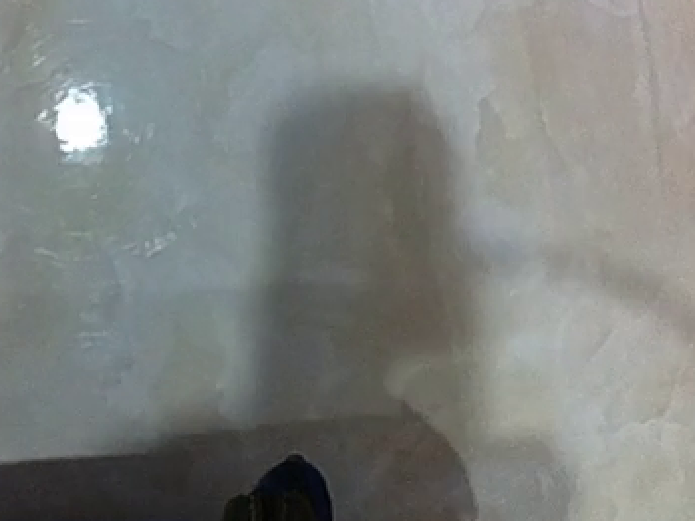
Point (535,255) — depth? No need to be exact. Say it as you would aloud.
fourteen centimetres

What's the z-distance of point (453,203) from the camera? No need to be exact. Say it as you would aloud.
fourteen centimetres

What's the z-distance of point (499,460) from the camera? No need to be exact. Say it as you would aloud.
fifteen centimetres

